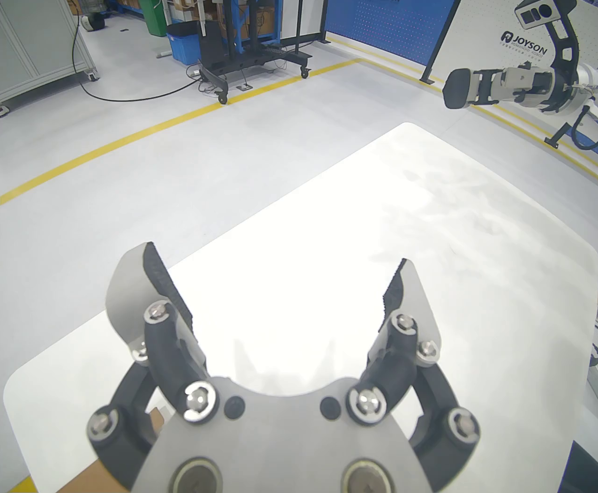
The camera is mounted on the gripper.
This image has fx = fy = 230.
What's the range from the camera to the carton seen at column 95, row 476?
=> 17.8 centimetres
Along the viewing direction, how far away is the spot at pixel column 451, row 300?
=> 37.1 centimetres
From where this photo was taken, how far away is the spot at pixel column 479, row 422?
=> 27.7 centimetres
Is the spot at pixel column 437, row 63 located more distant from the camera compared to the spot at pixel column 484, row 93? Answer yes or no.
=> yes
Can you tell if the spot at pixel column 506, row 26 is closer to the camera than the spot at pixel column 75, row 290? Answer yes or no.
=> no
